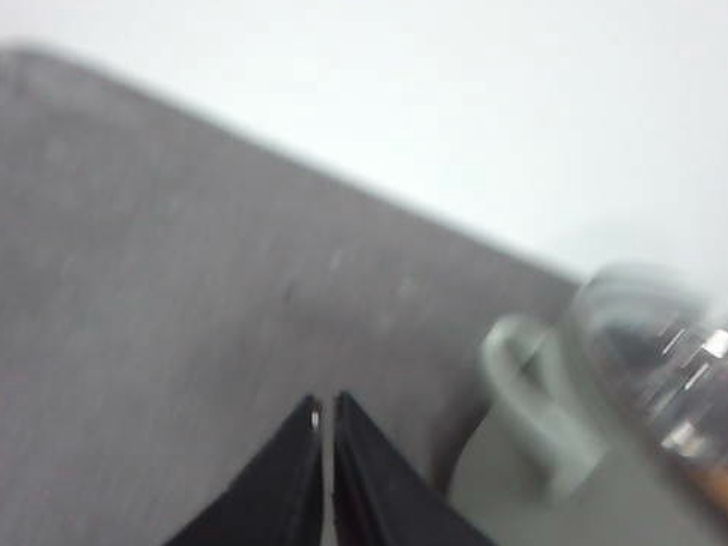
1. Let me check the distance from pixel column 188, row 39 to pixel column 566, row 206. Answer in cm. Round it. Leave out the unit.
45
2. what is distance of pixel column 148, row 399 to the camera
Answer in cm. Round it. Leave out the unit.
35
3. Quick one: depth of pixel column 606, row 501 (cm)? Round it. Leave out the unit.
25
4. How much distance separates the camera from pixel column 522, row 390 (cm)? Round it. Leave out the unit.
26
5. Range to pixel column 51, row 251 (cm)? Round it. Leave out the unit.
42
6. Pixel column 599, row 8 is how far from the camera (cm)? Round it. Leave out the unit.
68
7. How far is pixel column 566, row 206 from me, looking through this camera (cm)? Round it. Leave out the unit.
77
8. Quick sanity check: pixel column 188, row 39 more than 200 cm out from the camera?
No.
